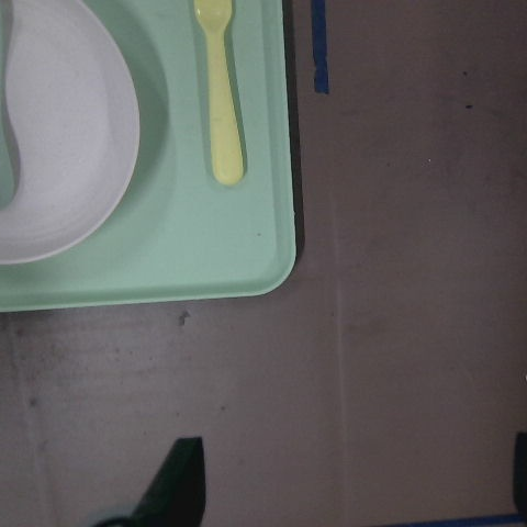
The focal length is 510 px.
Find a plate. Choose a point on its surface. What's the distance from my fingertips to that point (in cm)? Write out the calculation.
Where the fingertips would meet: at (356, 447), depth ≈ 16.0 cm
Plate: at (70, 93), depth ≈ 35.6 cm
Forward = object depth - fingertip depth = 35.6 - 16.0 = 19.6 cm
Right of the fingertips ≈ -18.5 cm
Down from the fingertips ≈ -17.6 cm
Total distance = sqrt(forward^2 + right^2 + down^2) = sqrt(19.6^2 + (-18.5)^2 + (-17.6)^2) = 32.2 cm
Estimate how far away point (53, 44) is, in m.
0.348
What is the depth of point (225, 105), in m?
0.362
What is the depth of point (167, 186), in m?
0.375
